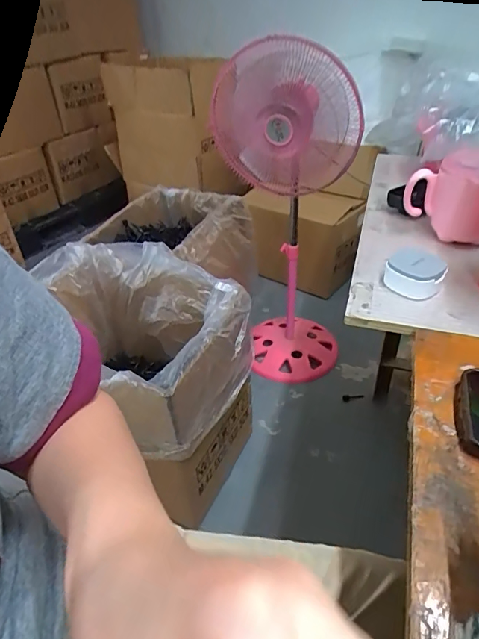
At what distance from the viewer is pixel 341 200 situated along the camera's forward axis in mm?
1590

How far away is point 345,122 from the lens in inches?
38.03

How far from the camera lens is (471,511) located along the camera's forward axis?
0.270 metres

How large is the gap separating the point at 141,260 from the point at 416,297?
678 mm

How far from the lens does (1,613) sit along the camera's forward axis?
0.274m

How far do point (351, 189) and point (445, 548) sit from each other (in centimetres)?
141.0

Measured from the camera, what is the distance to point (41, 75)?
79.96 inches

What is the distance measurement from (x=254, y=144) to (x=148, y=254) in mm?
385

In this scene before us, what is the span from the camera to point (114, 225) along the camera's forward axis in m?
1.328

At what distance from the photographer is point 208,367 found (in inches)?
30.97

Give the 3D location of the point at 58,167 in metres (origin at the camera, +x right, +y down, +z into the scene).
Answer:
(-0.912, -0.766, 2.231)

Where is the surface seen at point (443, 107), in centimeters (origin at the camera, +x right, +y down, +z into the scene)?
(24.0, -24.9, 52.1)

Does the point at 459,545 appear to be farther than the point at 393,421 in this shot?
No

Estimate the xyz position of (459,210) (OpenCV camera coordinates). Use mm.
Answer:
(254, -126, 510)

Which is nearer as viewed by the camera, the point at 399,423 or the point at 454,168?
the point at 454,168

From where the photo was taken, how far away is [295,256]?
49.52 inches

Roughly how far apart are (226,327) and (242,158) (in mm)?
554

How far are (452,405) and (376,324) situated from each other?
114 millimetres

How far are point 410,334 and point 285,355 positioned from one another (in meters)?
0.990

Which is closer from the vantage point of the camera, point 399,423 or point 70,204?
point 399,423

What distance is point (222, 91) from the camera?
1.095 m

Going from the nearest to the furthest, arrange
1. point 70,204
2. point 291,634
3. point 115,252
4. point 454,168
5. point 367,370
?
point 291,634 < point 454,168 < point 115,252 < point 367,370 < point 70,204

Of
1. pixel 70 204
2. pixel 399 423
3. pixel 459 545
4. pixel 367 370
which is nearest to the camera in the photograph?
pixel 459 545
